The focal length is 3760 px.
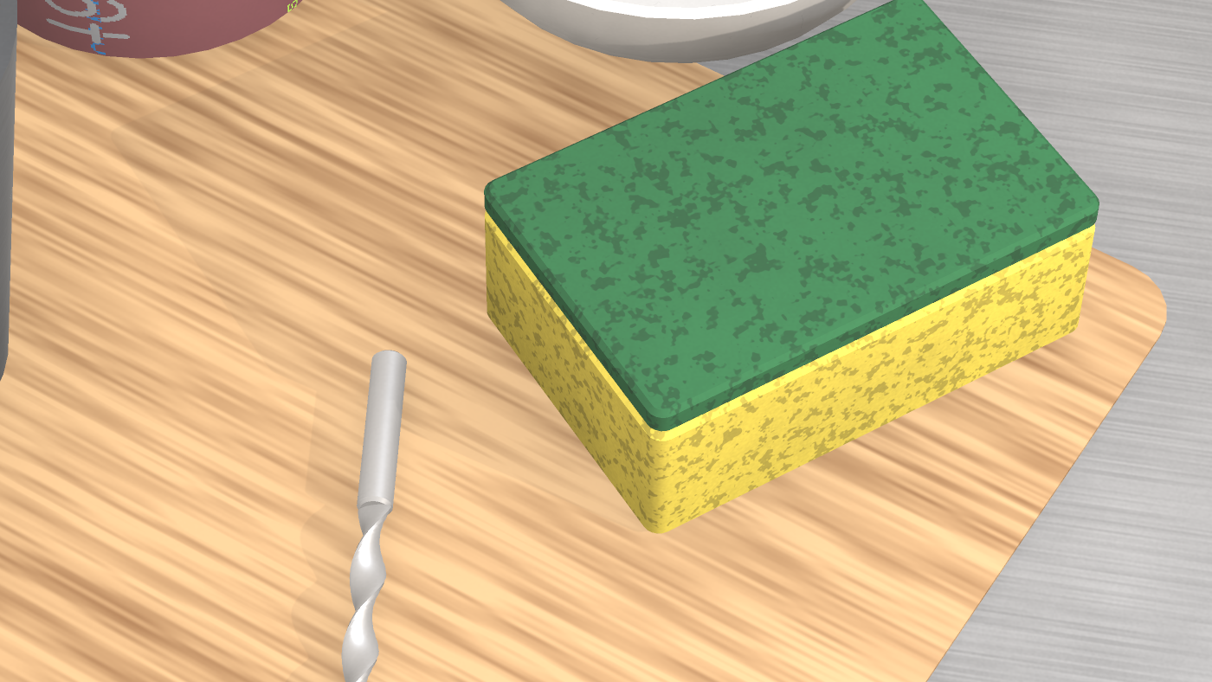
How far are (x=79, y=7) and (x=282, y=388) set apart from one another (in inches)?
3.72

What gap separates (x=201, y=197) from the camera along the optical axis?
75.3 centimetres

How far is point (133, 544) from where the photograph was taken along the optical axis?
0.70 metres

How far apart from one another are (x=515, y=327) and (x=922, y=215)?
8.1 centimetres

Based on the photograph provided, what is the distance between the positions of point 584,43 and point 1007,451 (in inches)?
4.69

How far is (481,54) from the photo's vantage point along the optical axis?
77.7 cm

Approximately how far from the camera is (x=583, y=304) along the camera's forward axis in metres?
0.69

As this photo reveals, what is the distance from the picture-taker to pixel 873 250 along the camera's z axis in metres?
0.70

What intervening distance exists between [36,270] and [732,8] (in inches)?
5.76

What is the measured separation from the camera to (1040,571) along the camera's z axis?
0.70 m

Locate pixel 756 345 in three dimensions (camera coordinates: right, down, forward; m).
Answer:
(0.027, 0.001, 0.682)

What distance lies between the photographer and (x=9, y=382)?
72.4cm

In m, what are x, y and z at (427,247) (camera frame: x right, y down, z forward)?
(-0.035, -0.018, 0.746)

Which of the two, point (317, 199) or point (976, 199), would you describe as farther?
point (317, 199)

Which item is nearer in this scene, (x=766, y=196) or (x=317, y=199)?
(x=766, y=196)

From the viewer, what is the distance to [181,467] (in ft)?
2.34
